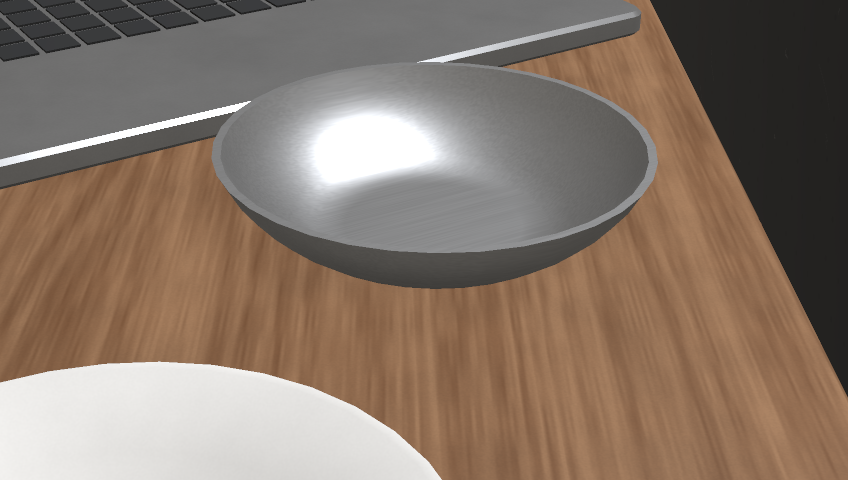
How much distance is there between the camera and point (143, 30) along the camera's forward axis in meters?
0.620

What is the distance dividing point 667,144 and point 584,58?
9.7 centimetres

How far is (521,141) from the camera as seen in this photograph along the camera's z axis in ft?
1.691

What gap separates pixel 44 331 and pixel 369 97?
0.163 meters

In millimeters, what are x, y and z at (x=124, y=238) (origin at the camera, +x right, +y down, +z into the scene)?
(-105, -1, 476)

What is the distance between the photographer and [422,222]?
1.577ft

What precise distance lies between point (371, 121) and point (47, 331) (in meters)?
0.157

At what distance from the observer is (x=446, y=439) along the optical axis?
1.241 feet

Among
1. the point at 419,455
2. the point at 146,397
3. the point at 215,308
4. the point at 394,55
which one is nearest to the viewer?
the point at 419,455

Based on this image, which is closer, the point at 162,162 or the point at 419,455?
the point at 419,455

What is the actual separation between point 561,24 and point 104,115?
220 mm

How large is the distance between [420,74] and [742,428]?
0.207 meters

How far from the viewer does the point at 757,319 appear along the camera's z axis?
435 mm

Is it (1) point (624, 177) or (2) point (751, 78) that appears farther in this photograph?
(2) point (751, 78)

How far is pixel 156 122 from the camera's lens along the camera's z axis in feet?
1.752

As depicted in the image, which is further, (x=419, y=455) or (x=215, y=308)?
(x=215, y=308)

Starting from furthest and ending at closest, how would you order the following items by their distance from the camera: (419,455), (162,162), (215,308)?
1. (162,162)
2. (215,308)
3. (419,455)

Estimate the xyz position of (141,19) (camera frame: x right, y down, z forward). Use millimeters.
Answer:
(-131, -103, 633)

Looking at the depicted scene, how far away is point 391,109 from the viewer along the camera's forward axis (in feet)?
1.724

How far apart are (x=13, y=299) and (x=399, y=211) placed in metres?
0.136

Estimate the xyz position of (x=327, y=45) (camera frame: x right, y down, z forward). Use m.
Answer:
(-0.043, -0.087, 0.609)

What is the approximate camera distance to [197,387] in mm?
365

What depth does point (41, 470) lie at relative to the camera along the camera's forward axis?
34.9 centimetres
